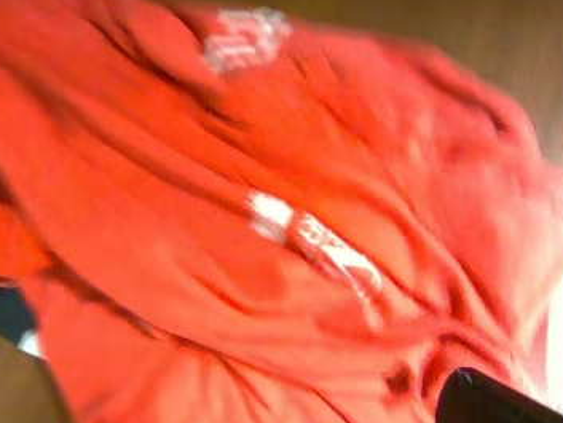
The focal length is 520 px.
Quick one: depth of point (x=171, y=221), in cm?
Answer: 26.8 centimetres
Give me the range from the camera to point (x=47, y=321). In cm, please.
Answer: 26.4 centimetres
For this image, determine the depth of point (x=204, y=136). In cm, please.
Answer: 28.6 centimetres
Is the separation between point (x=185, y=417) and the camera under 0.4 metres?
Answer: yes
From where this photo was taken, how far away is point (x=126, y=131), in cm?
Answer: 27.9 centimetres
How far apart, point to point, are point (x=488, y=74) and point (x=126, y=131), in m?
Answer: 0.208 metres
